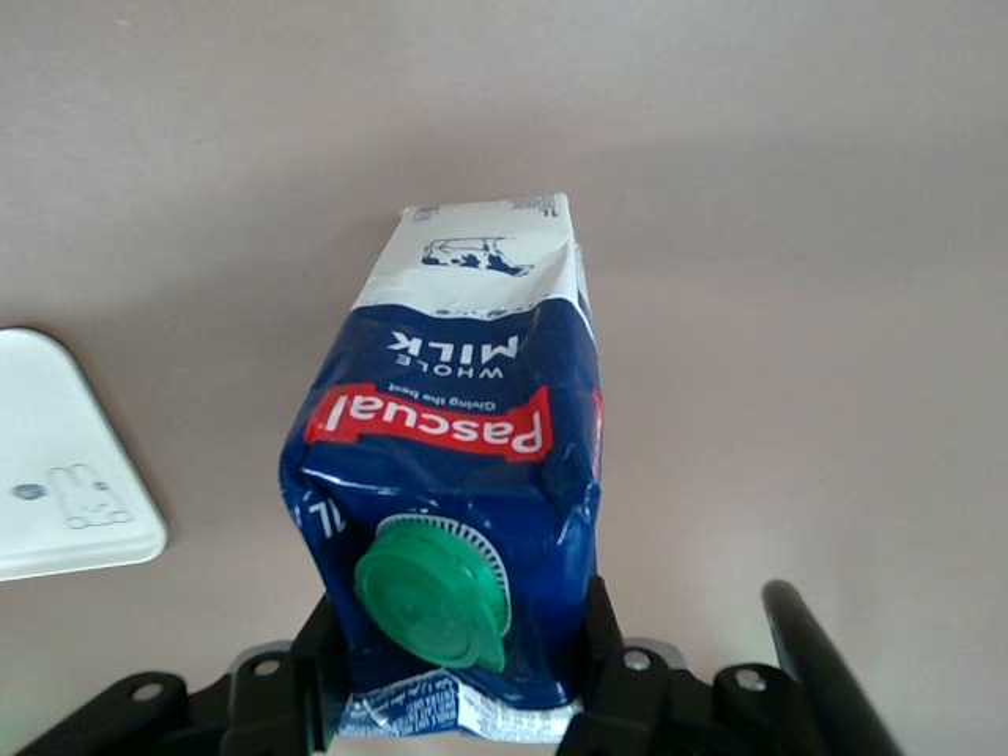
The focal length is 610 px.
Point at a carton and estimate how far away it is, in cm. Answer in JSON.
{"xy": [455, 411], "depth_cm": 14.3}
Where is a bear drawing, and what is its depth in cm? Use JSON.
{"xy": [62, 473], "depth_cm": 48.9}
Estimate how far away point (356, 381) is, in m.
0.152
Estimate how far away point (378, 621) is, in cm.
12.4
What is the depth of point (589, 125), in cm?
36.3
